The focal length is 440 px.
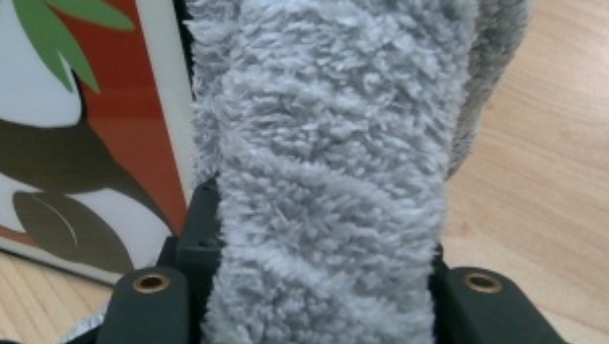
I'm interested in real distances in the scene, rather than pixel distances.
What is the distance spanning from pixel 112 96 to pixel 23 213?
0.289 feet

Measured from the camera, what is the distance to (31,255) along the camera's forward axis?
183 mm

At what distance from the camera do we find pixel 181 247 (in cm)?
7.8

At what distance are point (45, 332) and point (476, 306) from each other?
17.9cm

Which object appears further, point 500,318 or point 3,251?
point 3,251

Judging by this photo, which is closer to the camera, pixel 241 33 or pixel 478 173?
pixel 241 33

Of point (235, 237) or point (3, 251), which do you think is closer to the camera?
point (235, 237)

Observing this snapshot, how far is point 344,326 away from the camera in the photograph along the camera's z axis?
0.210 ft

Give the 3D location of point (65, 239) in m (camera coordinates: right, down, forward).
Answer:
(-0.093, 0.026, 0.160)

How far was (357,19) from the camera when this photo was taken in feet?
0.209

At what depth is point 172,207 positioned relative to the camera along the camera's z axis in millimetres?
116

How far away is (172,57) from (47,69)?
4.8 cm

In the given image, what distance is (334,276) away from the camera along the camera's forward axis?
0.213 feet

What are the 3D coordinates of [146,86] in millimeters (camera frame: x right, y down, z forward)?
(-33, -18, 89)

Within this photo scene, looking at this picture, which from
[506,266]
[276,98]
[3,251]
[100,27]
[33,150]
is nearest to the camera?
[276,98]

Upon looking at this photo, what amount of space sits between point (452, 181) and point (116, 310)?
0.157m

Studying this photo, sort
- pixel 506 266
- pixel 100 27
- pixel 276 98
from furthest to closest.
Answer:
pixel 506 266 > pixel 100 27 > pixel 276 98

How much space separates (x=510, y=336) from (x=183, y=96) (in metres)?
0.065

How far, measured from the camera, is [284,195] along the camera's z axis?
0.066m

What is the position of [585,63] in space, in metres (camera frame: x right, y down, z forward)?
(0.124, -0.048, 0.213)

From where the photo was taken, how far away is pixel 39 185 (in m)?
0.139

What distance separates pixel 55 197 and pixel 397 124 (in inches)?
4.89

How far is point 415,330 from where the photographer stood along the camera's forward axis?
0.068 metres
